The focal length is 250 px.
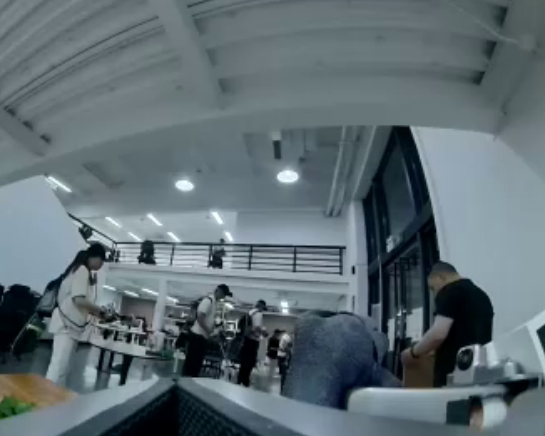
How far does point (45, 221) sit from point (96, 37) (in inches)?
165.61

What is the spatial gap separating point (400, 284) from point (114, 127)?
4.570 metres

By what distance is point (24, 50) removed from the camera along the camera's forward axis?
1094 millimetres

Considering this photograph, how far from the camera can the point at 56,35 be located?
1111mm

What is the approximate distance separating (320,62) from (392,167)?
4.094 metres

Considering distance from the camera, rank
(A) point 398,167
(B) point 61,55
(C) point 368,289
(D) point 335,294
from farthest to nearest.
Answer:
1. (D) point 335,294
2. (C) point 368,289
3. (A) point 398,167
4. (B) point 61,55

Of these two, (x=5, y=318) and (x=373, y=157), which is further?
(x=373, y=157)

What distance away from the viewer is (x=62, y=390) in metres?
0.942

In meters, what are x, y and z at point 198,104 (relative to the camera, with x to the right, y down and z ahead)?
(-0.488, -0.843, 1.751)

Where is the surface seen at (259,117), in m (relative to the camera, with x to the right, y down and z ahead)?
(-0.059, -0.680, 1.738)

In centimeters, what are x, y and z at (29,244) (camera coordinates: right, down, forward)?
(-422.5, 34.6, 307.2)

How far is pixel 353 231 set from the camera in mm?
6653

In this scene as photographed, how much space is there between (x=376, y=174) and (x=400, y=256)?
207.1 centimetres

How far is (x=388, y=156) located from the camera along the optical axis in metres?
5.146

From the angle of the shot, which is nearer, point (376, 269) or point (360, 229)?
point (376, 269)

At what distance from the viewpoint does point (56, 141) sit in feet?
6.289

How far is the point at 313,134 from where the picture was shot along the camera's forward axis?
5.720m

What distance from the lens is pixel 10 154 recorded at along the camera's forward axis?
197.8 cm

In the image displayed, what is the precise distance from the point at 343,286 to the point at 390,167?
3.268 meters

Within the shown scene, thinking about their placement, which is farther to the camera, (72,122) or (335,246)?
(335,246)

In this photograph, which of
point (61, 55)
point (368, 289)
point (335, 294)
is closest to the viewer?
point (61, 55)

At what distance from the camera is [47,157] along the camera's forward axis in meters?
1.864

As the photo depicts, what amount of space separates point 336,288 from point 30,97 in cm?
728.0
